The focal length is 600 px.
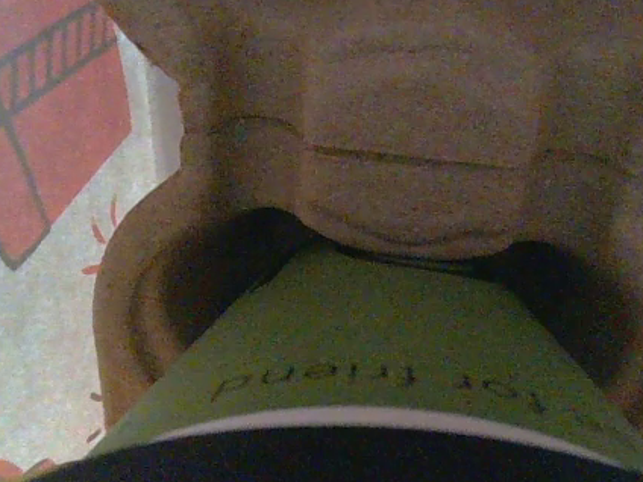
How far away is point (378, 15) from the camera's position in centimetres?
8.0

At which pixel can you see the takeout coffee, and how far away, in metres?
(402, 341), 0.064 metres

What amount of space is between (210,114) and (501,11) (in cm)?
4.3

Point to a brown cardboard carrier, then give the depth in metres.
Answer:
(425, 99), 0.081 metres

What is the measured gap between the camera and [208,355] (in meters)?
0.069

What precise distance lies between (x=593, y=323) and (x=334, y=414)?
0.068 m

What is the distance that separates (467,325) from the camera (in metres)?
0.071

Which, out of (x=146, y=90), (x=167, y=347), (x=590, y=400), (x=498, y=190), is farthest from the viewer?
(x=146, y=90)

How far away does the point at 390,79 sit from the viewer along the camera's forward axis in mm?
80

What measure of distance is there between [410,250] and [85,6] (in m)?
0.086

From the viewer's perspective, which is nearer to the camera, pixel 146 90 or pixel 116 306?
pixel 116 306

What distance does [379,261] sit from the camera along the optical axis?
3.61 inches

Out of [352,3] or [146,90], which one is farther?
[146,90]

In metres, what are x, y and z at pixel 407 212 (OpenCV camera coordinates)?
(0.013, -0.004, 0.088)

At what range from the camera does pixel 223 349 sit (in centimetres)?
6.9

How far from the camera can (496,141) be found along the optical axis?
0.271 feet

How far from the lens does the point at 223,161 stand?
90 mm

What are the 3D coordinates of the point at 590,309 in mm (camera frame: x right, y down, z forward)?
(47, 12, 101)
